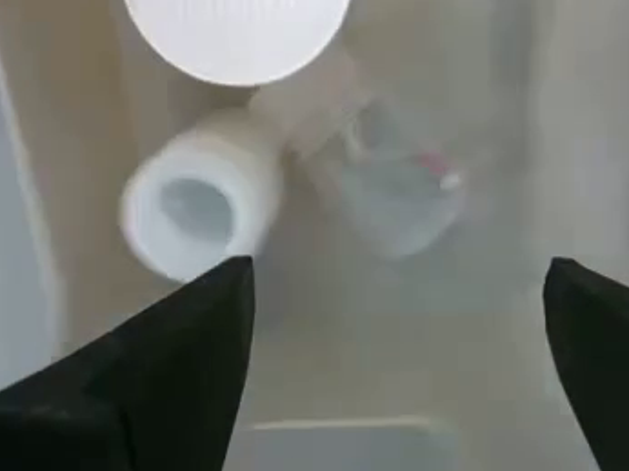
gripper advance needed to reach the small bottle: 8.8 centimeters.
